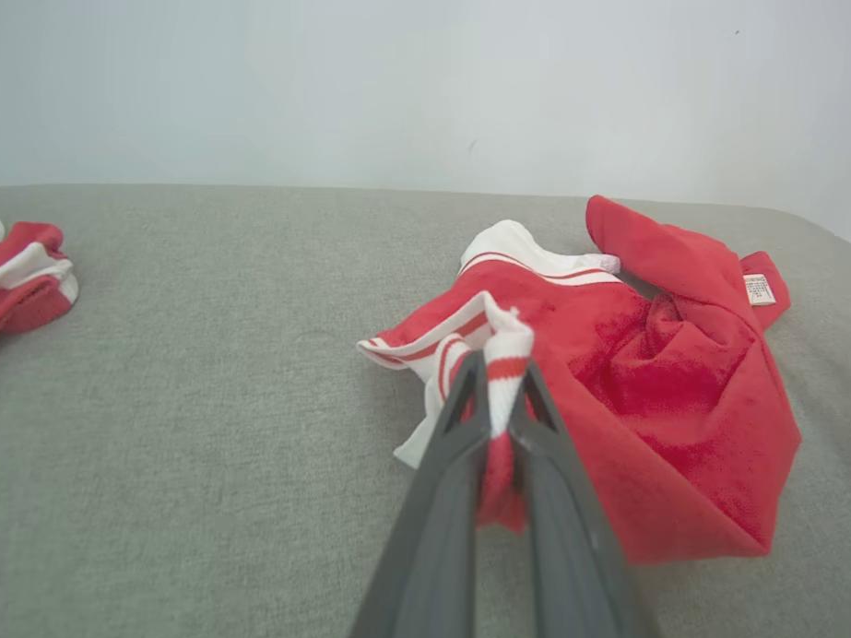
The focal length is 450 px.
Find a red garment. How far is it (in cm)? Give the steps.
Pixel: (658, 367)
Endpoints: (470, 247), (789, 470)
Size in the image = √((789 − 470)² + (470 − 247)²) = 389 px
Actual size ≈ 21.5 cm
Distance = focal length × actual size ÷ size in the image = 450 × 21.5 ÷ 389 = 24.9 cm
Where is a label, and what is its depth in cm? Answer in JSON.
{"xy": [761, 284], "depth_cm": 34.2}
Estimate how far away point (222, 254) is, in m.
0.296
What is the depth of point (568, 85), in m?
0.622
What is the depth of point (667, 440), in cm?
19.4
